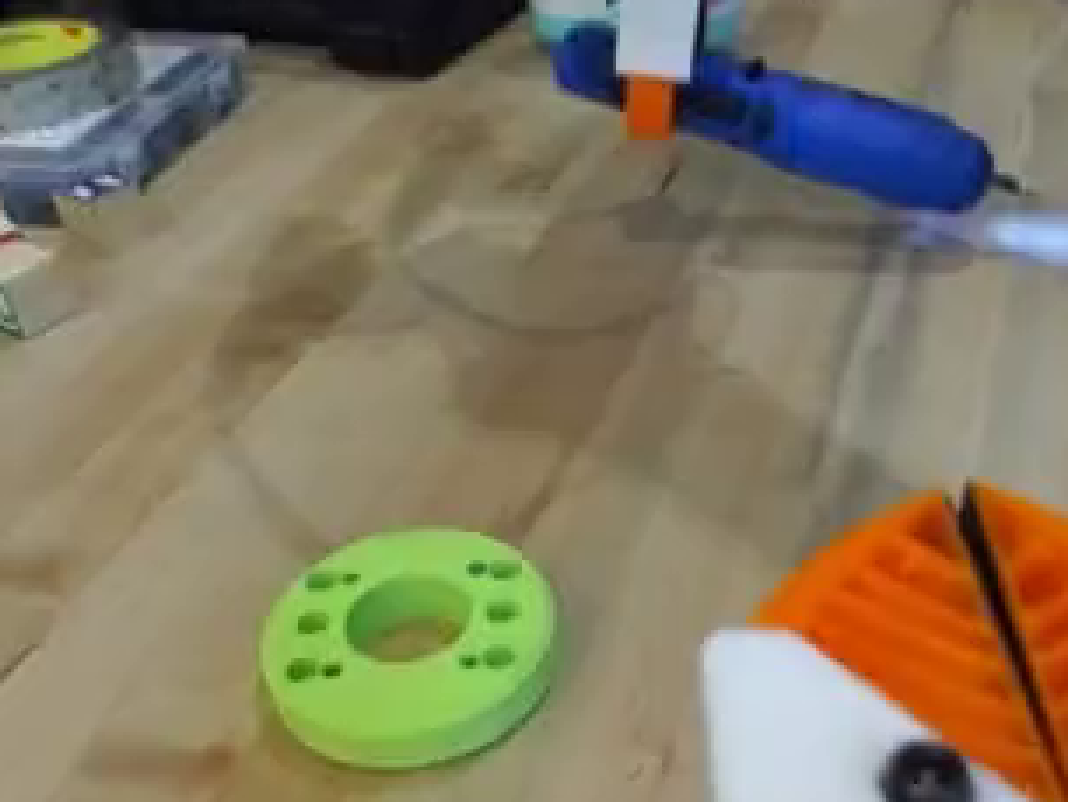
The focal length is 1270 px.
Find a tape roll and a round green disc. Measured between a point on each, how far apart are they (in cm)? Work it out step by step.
Tape roll: pixel (19, 75), depth ~ 64.9 cm
Round green disc: pixel (407, 632), depth ~ 40.1 cm
Difference in the image plane ~ 35.2 cm
Depth difference = 64.9 - 40.1 = 24.8 cm
Total distance = sqrt(difference in the image plane**2 + depth difference**2) = sqrt(35.2**2 + 24.8**2) = 43.1 cm
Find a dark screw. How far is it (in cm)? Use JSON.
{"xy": [922, 779], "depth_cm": 11.0}
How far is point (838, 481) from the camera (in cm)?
46.2
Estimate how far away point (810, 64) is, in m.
0.79
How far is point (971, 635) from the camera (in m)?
0.14
